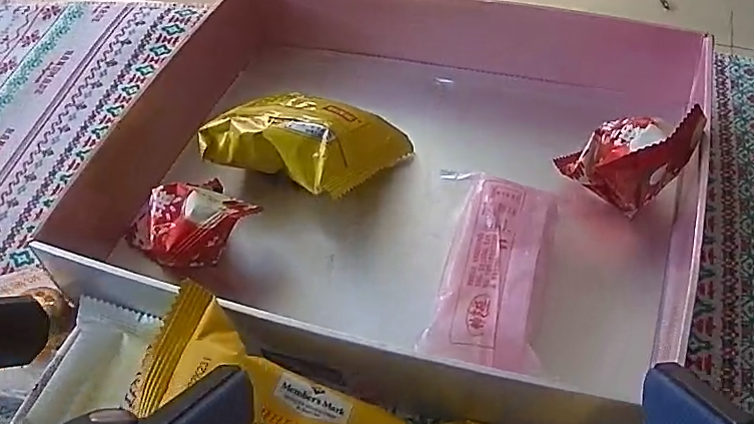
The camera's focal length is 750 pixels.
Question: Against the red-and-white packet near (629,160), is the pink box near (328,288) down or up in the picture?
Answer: down

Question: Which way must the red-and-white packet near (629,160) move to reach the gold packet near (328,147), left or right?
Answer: left

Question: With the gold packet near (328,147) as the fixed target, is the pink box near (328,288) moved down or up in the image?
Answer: up

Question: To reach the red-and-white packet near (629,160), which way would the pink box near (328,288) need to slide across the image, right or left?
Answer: right

